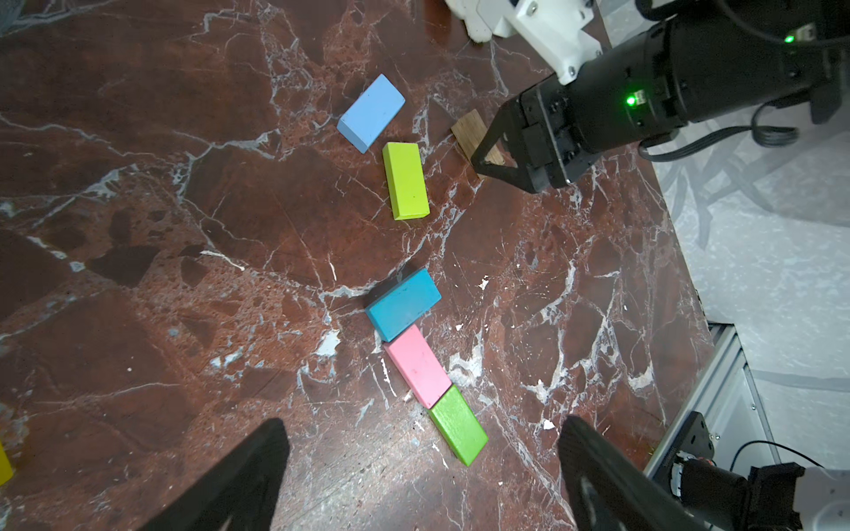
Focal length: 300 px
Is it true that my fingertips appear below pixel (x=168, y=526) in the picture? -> No.
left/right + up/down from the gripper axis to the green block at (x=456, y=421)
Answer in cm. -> Right 2.8 centimetres and down 13.7 centimetres.
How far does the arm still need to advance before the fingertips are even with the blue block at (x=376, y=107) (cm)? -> 22.0 centimetres.
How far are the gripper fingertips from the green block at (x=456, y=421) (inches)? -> 6.9 inches.
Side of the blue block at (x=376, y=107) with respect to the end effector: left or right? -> Left.
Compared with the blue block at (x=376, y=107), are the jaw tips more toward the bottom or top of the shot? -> Bottom.
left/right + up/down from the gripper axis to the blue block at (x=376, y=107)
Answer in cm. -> Left 4.0 centimetres and up 8.5 centimetres.
